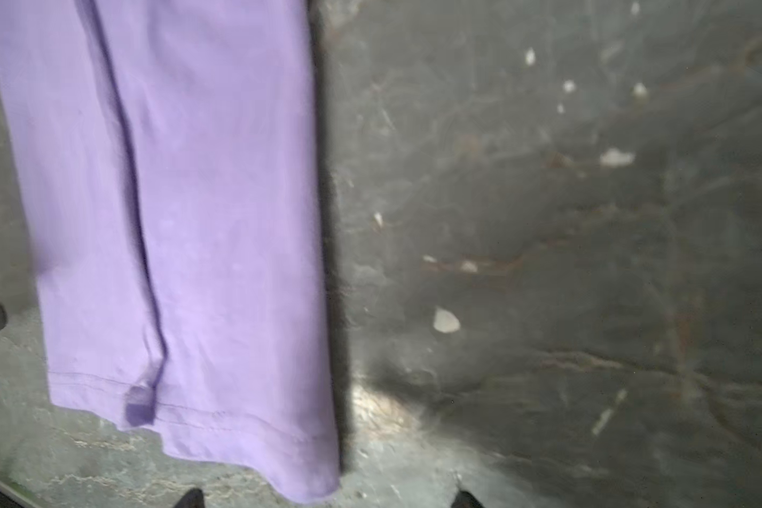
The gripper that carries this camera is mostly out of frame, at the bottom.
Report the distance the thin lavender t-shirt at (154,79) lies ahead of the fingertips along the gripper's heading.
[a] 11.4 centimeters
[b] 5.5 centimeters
a
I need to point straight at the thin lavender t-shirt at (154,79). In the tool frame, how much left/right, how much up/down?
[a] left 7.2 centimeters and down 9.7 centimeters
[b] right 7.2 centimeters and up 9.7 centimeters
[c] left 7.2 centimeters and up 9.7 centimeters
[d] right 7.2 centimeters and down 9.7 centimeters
c
